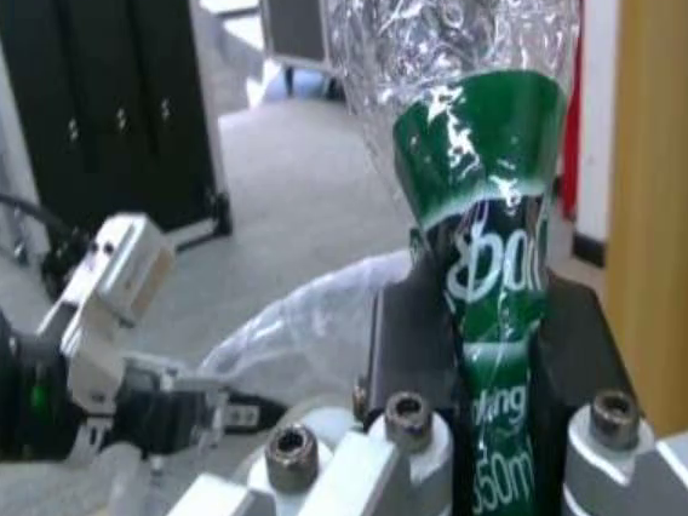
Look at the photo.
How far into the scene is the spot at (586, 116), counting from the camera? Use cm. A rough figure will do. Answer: 122
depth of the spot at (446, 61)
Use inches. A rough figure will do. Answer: 5
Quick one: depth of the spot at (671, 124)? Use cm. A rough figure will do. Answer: 44
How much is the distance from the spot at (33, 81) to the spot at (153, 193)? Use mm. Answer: 311
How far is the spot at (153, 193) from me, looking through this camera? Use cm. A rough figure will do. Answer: 151
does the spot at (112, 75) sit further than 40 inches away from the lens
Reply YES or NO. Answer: YES
